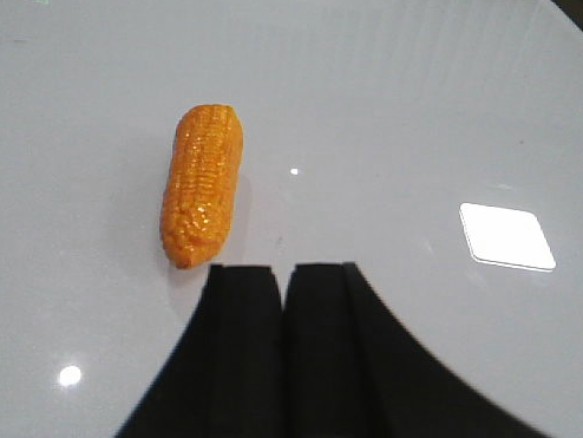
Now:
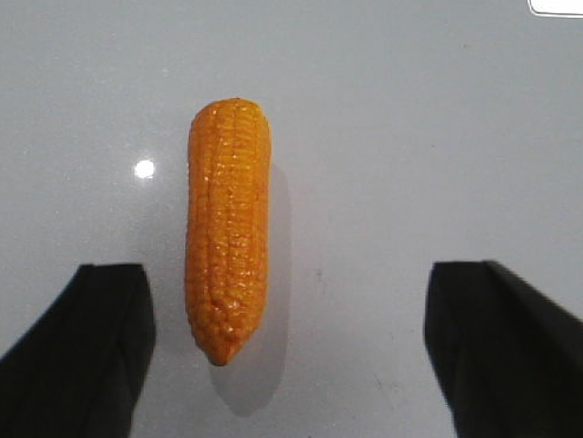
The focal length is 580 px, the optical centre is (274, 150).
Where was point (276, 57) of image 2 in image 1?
[247, 110]
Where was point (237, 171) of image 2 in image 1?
[211, 137]
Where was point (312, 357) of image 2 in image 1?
hidden
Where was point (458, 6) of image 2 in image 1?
[391, 99]
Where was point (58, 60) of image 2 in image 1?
[68, 93]
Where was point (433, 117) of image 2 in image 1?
[370, 155]
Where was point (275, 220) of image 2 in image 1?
[236, 201]
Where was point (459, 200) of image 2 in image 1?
[389, 204]
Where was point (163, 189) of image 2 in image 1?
[143, 174]
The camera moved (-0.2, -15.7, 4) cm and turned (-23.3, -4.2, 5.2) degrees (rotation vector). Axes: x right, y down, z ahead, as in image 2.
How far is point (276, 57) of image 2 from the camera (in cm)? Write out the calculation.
In image 1: (247, 110)
Lens distortion: small
Without the rotation = (247, 110) rotated by (23.3, 4.2, -5.2) degrees = (274, -147)
Disparity in y = -147 - 57 = -204 px
Pixels from centre = -147 - 150 = -297 px
Depth = (focal length * move down - pixels from centre * move ahead) / disparity = (580 * (-15.7) - (-297) * 4) / (-204) = (-9106 - (-1188)) / (-204) = -7918 / (-204) = 38.8 cm
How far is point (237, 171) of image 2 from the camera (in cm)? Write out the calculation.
In image 1: (211, 137)
Lens distortion: small
Without the rotation = (211, 137) rotated by (23.3, 4.2, -5.2) degrees = (238, -110)
Disparity in y = -110 - 171 = -281 px
Pixels from centre = -110 - 150 = -260 px
Depth = (focal length * move down - pixels from centre * move ahead) / disparity = (580 * (-15.7) - (-260) * 4) / (-281) = (-9106 - (-1040)) / (-281) = -8066 / (-281) = 28.7 cm
